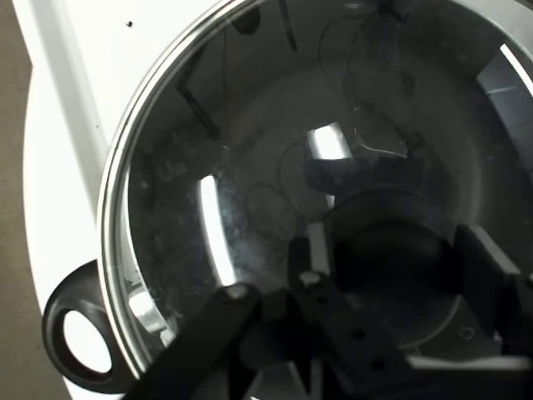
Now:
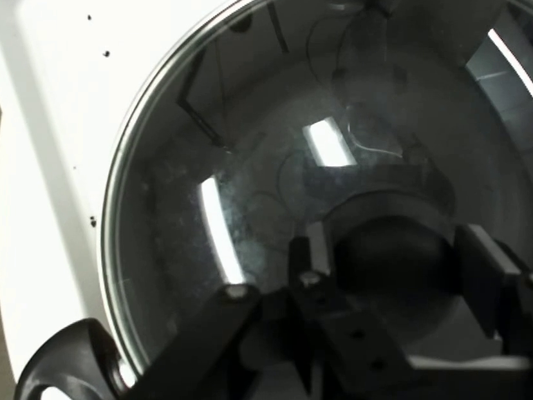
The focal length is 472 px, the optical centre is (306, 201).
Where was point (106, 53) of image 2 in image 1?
[129, 24]
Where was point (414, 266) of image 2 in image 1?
moved
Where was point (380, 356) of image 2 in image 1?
on the gripper
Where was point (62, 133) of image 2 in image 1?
[88, 93]
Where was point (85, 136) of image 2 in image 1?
[108, 97]
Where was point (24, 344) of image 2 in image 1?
[49, 278]
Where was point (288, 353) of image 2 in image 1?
on the gripper
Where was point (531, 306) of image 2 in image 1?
on the gripper
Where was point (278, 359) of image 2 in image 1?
on the gripper
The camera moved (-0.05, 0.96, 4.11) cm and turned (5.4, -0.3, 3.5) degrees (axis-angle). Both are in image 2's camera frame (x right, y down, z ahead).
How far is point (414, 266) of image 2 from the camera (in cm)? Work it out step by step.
Same point in image 1: it moved, so can't triangulate
Estimated depth ≈ 15.9 cm
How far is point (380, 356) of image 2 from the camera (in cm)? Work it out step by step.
Same point in image 1: it moves with the camera, so can't triangulate
Estimated depth ≈ 9.0 cm
